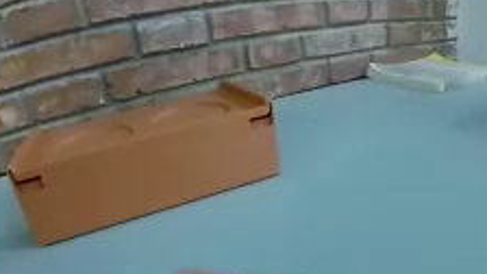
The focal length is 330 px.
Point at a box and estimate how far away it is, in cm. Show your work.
Pixel: (144, 164)
Edge pixels: (16, 196), (272, 120)
Size in the image = √((272 − 16)² + (196 − 120)²) = 267 px
Real size ≈ 23.7 cm
Distance from the camera = focal length × real size / size in the image = 330 × 23.7 / 267 = 29.3 cm
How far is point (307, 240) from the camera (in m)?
0.244
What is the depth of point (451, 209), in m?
0.245
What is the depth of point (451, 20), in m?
0.732
